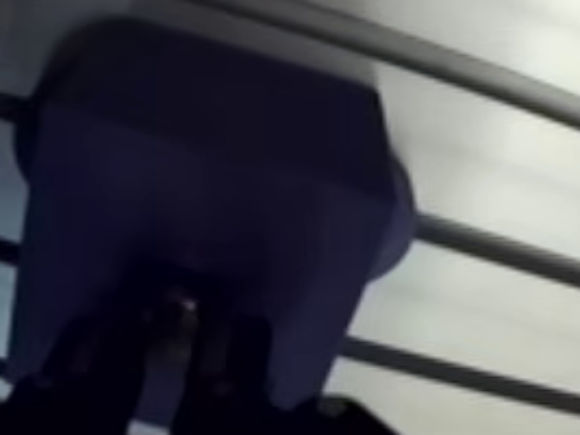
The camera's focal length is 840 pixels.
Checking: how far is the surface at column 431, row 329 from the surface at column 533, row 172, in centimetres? 6.3
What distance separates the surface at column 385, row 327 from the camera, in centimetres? 26.9
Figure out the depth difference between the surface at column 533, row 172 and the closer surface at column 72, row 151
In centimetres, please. 7.7
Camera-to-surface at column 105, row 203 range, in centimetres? 16.9
